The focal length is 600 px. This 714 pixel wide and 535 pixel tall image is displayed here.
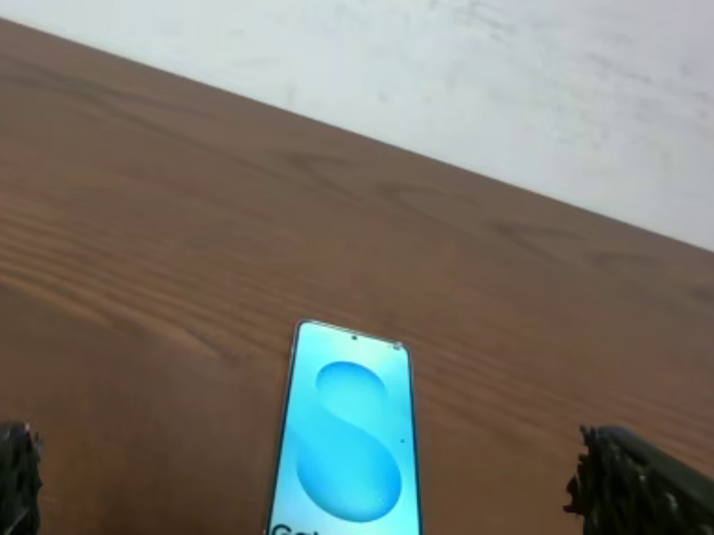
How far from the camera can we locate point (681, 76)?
0.568m

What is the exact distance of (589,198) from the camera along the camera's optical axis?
642mm

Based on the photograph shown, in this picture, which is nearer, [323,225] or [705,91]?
[323,225]

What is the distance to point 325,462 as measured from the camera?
0.280 m

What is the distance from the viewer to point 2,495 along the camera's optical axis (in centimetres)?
8.4

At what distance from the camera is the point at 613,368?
17.10 inches

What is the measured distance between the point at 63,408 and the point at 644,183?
0.582m

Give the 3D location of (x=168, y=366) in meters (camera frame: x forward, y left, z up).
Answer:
(0.301, 0.097, -0.050)

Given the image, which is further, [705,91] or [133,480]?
[705,91]

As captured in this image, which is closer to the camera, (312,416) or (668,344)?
(312,416)

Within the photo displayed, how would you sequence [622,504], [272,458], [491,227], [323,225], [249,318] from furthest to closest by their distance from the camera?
[491,227]
[323,225]
[249,318]
[272,458]
[622,504]

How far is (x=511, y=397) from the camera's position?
1.230ft

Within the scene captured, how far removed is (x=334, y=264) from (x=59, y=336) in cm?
18.8

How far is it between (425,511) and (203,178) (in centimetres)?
28.5

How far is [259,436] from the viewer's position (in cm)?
28.9

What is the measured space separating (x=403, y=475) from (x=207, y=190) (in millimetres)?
251

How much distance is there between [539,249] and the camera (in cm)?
53.8

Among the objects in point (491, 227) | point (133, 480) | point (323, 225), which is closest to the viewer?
point (133, 480)

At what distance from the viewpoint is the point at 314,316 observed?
1.213 feet

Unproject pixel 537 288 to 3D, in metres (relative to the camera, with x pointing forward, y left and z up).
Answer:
(0.486, -0.141, -0.016)

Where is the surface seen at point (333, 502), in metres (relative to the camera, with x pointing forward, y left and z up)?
(0.265, 0.011, -0.103)

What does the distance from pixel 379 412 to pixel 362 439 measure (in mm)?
22

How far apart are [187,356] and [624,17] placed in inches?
18.87
